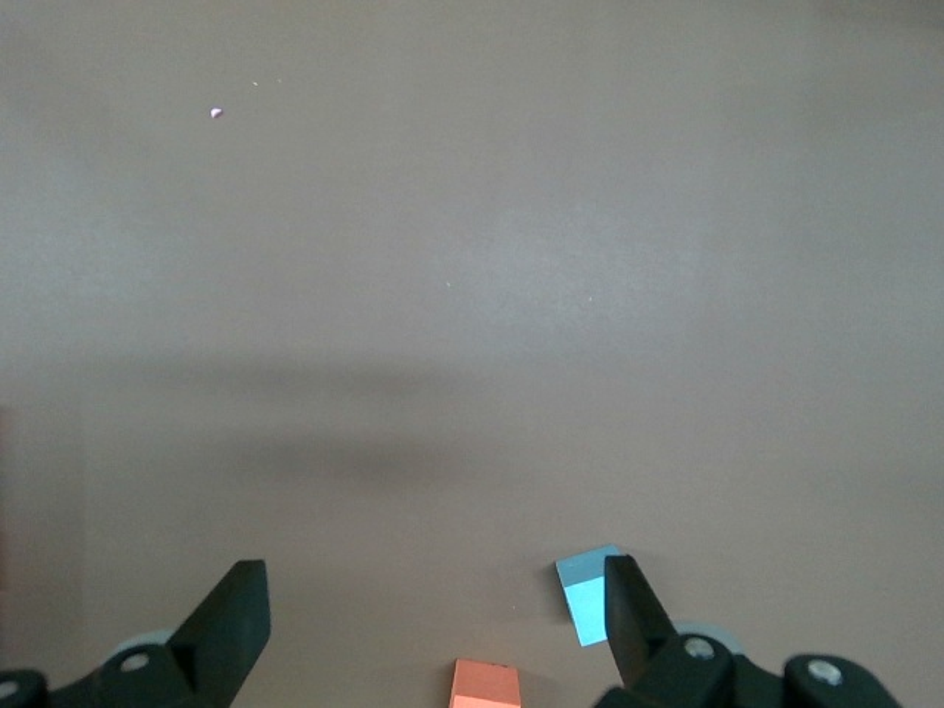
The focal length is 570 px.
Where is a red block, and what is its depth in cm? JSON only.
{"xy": [480, 685], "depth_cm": 54.0}
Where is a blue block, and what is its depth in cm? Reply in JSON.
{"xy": [581, 571], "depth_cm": 53.4}
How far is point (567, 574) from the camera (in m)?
0.545
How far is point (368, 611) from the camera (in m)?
0.570
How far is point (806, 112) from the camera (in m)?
0.538
